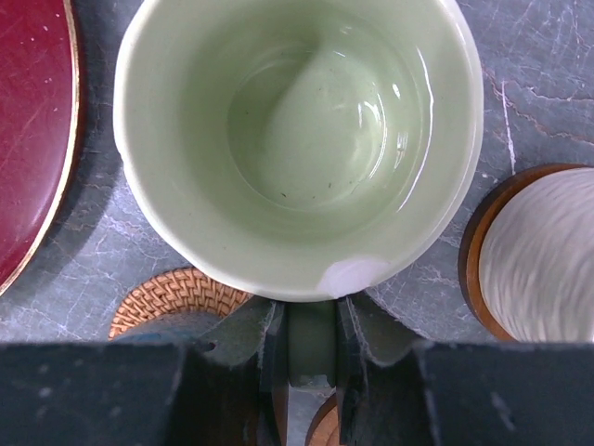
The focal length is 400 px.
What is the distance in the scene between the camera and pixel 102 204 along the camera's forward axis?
8.48 inches

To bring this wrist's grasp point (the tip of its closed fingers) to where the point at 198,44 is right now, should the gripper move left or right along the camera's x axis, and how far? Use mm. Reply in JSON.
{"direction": "left", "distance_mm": 33}

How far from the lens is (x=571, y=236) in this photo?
153 mm

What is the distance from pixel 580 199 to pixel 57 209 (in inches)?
9.18

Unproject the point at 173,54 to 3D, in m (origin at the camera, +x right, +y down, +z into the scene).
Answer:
(-0.031, -0.043, 0.103)

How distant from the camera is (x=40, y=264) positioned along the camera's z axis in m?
0.221

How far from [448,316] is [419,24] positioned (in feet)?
0.582

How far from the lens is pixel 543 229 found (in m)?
0.168

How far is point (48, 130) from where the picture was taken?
0.204 meters

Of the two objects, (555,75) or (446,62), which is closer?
(446,62)

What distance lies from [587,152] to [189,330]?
228mm

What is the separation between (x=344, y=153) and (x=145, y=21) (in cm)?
7.6

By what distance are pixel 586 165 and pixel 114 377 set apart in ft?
0.791

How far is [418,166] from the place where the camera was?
0.354 feet

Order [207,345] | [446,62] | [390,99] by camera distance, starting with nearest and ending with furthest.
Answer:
[207,345] < [446,62] < [390,99]

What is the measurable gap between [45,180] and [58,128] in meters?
0.027

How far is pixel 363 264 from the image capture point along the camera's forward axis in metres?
0.105

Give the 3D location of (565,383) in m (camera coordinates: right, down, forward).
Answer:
(0.022, 0.013, 0.031)

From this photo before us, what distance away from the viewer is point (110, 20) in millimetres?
199

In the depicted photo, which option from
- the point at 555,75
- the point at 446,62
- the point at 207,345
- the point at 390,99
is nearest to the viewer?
the point at 207,345

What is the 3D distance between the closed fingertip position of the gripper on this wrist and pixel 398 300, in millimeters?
98

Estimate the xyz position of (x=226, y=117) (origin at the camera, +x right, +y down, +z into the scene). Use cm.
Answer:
(-2.3, -3.6, 13.7)

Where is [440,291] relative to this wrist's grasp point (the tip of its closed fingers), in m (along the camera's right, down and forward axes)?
(0.077, 0.022, 0.078)

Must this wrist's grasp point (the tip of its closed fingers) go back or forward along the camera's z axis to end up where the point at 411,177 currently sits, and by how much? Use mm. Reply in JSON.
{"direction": "back", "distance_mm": 40}

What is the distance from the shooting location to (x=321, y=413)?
23.3 centimetres

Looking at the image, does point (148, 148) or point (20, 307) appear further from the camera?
point (20, 307)

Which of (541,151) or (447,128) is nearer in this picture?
(447,128)
